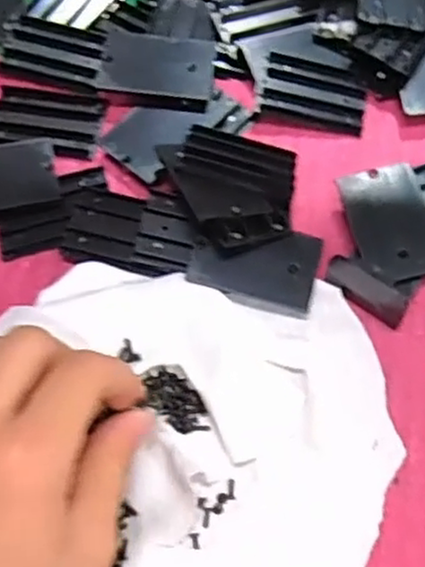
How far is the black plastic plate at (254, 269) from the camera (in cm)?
31.4
